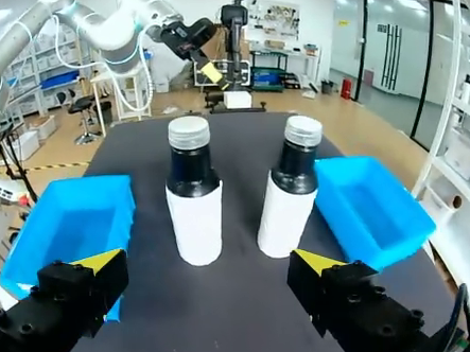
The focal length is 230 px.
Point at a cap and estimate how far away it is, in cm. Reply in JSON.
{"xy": [189, 130], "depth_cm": 19.7}
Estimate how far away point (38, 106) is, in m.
2.49
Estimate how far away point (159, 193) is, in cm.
42.6
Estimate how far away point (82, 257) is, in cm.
28.5
